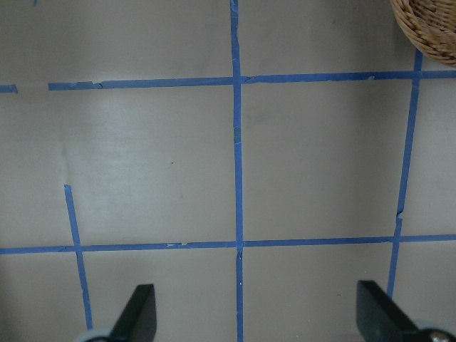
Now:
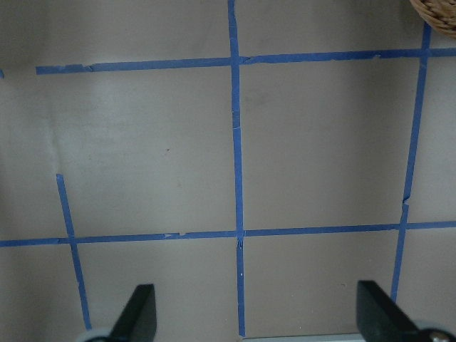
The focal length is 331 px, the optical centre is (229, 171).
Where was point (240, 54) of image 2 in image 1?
[242, 74]
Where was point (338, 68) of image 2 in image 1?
[334, 88]
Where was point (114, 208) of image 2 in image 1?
[119, 218]
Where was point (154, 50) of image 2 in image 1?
[160, 70]
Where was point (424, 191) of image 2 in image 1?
[417, 205]
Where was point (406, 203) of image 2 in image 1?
[400, 217]
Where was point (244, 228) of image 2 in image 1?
[244, 239]
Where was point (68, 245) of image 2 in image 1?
[74, 253]
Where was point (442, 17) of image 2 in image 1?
[431, 44]
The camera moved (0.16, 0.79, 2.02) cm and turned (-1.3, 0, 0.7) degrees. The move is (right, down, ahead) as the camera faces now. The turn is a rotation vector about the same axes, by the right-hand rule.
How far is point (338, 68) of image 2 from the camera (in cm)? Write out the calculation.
In image 1: (334, 88)
Lens distortion: small
Corrected for the turn = (334, 88) rotated by (1.3, 0, -0.7) degrees = (334, 79)
Parallax in y = 79 - 68 = 11 px
Pixels from centre = 79 - 171 = -92 px
Depth = (focal length * move down - pixels from centre * move ahead) / parallax = (331 * 0.79 - (-92) * 2.02) / 11 = (261.49 - (-185.84)) / 11 = 447.33 / 11 = 40.7 cm
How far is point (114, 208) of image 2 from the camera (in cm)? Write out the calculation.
In image 1: (119, 218)
Lens distortion: small
Corrected for the turn = (119, 218) rotated by (1.3, 0, -0.7) degrees = (120, 212)
Parallax in x = 120 - 114 = 6 px, too small to triangulate
Depth: about 46.9 cm
